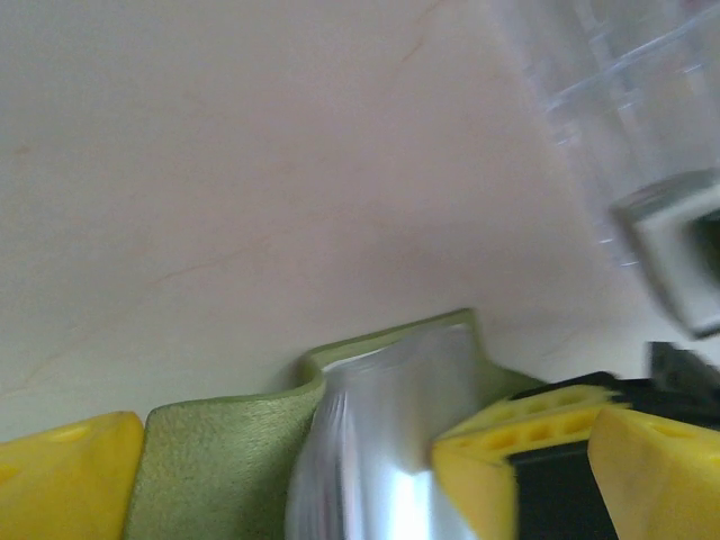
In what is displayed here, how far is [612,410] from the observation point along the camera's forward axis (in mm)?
87

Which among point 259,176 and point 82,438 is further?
point 259,176

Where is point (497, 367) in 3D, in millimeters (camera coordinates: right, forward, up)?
(59, 189, -42)

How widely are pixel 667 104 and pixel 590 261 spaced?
0.295ft

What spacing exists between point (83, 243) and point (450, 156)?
136mm

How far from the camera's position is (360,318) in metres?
0.155

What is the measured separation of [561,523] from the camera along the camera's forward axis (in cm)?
12.1

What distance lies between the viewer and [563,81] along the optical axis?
8.98 inches

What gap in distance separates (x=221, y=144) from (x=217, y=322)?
5.4 centimetres

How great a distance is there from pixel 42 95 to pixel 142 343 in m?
0.068

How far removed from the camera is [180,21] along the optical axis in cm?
13.0

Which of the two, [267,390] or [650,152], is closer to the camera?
[267,390]

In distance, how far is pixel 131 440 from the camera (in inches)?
3.48

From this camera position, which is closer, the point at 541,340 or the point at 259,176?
the point at 259,176

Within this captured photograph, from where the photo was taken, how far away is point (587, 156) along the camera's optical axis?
0.778 feet

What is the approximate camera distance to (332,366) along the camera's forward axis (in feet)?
0.469

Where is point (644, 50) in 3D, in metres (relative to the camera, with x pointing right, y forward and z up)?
(0.139, 0.214, 0.107)

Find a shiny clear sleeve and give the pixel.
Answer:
(377,439)
